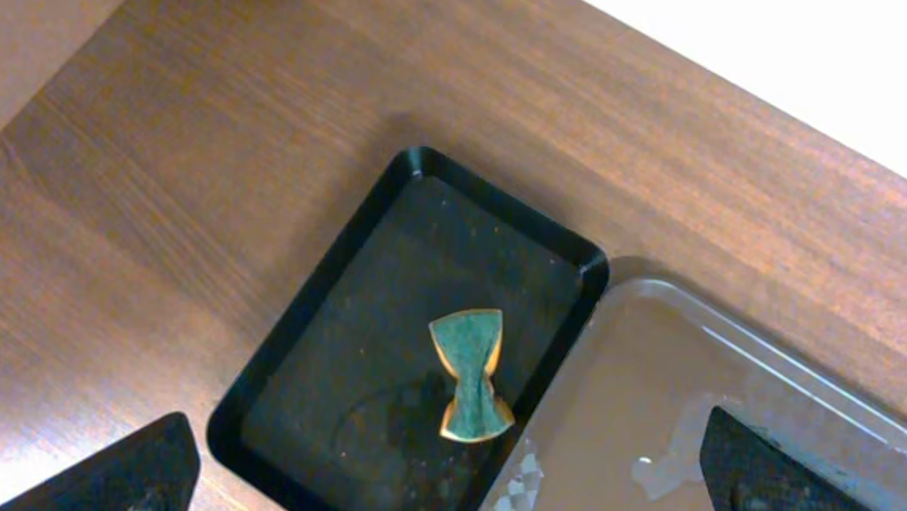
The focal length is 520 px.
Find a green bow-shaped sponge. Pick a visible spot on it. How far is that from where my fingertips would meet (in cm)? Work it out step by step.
Where the fingertips would meet: pixel (448, 438), depth ~ 9.5 cm
Green bow-shaped sponge: pixel (468, 373), depth ~ 37.2 cm
Forward = object depth - fingertip depth = 37.2 - 9.5 = 27.7 cm
Right of the fingertips ~ 1.2 cm
Down from the fingertips ~ 5.1 cm
Straight-line distance = sqrt(forward**2 + right**2 + down**2) = sqrt(27.7**2 + 1.2**2 + 5.1**2) = 28.2 cm
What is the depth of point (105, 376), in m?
0.396
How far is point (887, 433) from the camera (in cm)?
39.4
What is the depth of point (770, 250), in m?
0.433
